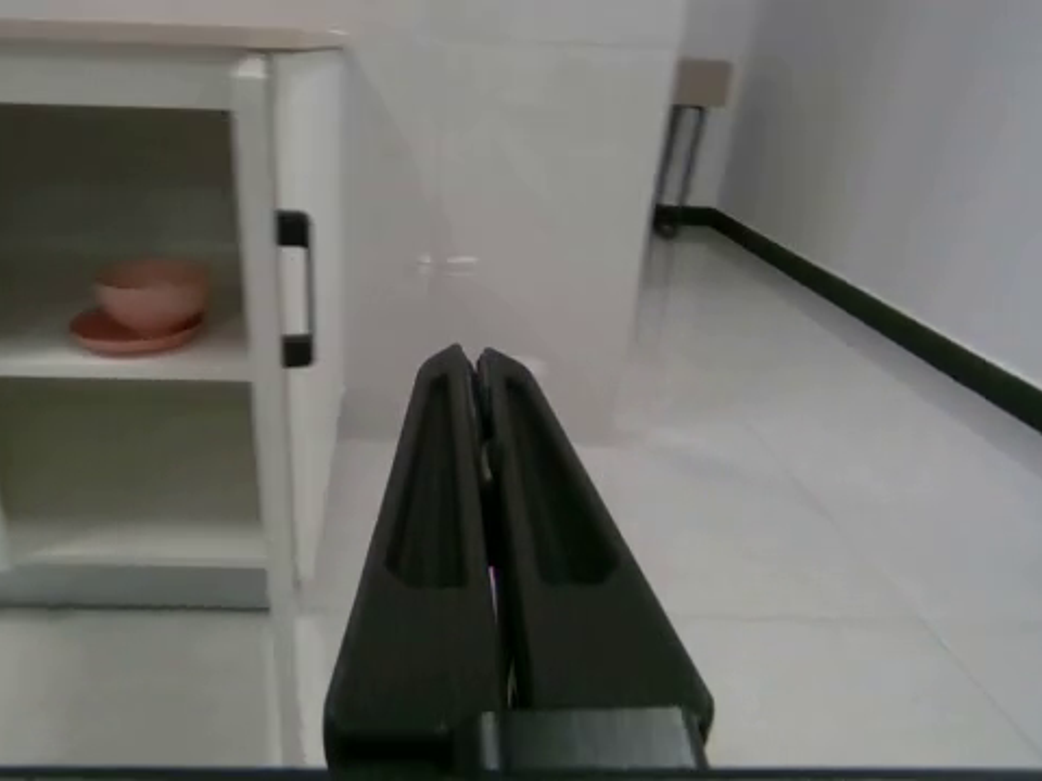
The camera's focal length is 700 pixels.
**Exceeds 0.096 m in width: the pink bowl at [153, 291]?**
yep

